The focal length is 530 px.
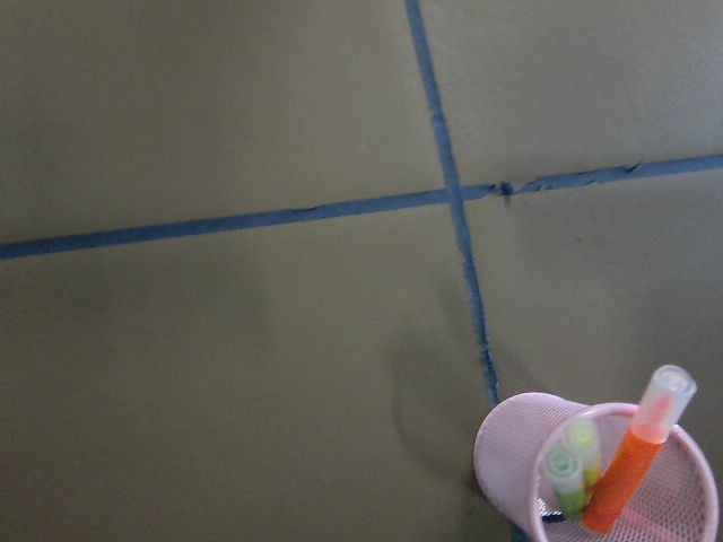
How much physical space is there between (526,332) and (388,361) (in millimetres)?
94

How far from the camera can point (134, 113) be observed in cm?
34.5

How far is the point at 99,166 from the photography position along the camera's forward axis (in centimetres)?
33.8

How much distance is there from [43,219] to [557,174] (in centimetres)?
33.9

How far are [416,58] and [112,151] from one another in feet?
0.701

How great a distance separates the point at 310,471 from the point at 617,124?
1.033 feet

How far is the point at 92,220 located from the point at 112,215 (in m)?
0.013

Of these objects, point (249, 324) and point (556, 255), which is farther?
point (556, 255)

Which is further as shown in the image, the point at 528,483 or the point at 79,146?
the point at 79,146

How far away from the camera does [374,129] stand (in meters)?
0.356

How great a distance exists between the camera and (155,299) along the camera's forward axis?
32.9 cm

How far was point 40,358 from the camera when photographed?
0.319 meters

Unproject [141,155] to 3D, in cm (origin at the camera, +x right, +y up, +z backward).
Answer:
(-14.3, 7.7, -34.1)

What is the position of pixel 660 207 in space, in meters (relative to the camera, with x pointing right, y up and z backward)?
(0.208, 0.047, -0.365)

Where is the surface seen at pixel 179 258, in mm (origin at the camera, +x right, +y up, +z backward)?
(-116, 10, -334)

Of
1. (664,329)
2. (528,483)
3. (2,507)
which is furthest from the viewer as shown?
(664,329)

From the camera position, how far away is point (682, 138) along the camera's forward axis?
374mm

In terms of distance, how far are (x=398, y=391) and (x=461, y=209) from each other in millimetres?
127

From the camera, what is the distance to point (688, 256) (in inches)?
14.24

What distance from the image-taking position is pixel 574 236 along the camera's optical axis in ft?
1.170

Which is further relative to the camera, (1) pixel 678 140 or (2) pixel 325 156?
(1) pixel 678 140

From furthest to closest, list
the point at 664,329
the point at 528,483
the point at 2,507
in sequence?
the point at 664,329
the point at 2,507
the point at 528,483

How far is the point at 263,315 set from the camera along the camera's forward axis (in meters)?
0.333
